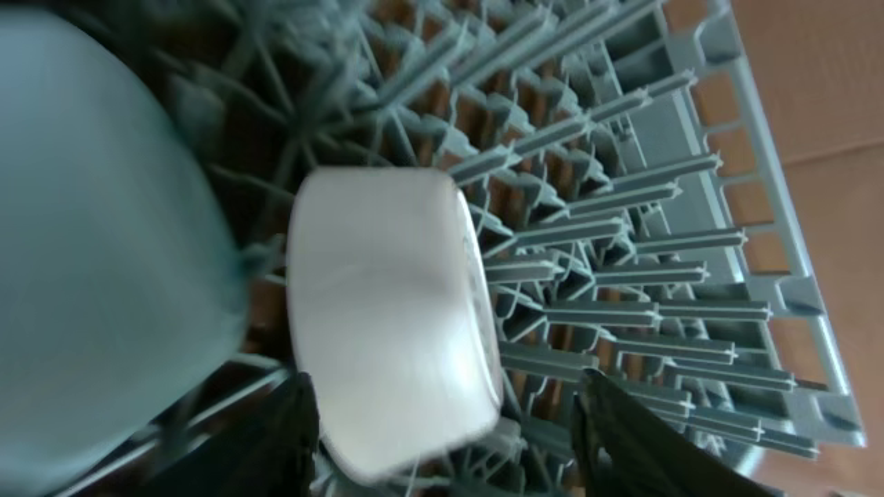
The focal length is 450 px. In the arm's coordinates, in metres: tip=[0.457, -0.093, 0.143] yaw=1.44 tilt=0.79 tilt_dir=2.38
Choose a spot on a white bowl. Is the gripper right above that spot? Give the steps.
White bowl: at (394, 318)
Spot straight below the gripper: (365, 388)
Offset right in the image ≈ 0.004 m
Offset up in the image ≈ 0.020 m
Image right, in the arm's axes = (cos(yaw), sin(yaw)) = (cos(1.44), sin(1.44)) = (0.130, 0.991)
Image up, in the arm's axes = (-sin(yaw), cos(yaw)) = (-0.991, 0.130)
Move = offset right × image right + offset up × image up = 0.004 × (0.130, 0.991) + 0.020 × (-0.991, 0.130) = (-0.019, 0.007) m
New position = tip + move = (0.457, -0.093) + (-0.019, 0.007) = (0.438, -0.086) m
Distance to move = √((-0.019)² + 0.007²) = 0.02025 m
Lined up (within 0.02 m)? 0.02025 ≥ 0.02, so no
